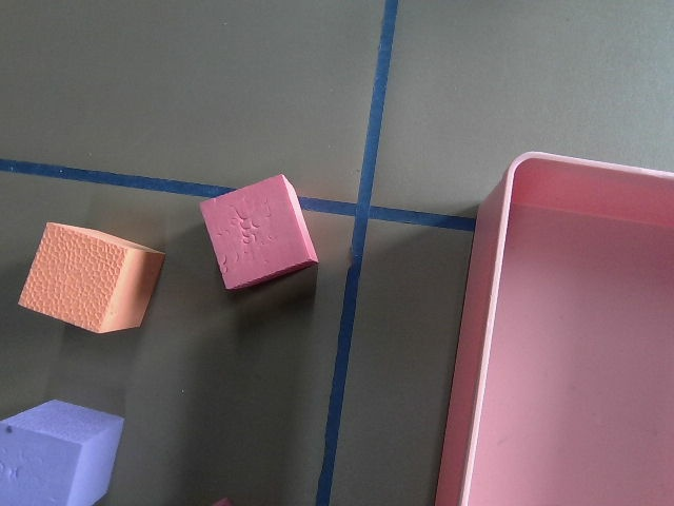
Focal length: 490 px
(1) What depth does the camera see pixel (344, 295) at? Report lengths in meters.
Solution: ~0.375 meters.
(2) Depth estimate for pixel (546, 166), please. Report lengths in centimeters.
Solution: ~28.3 centimeters.
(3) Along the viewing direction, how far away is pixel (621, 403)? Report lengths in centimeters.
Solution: ~35.9 centimeters.
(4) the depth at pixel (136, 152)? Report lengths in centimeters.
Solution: ~39.0 centimeters.
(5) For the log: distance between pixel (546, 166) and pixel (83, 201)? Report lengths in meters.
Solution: ~0.342 meters.
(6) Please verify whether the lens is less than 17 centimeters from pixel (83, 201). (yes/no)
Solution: No.
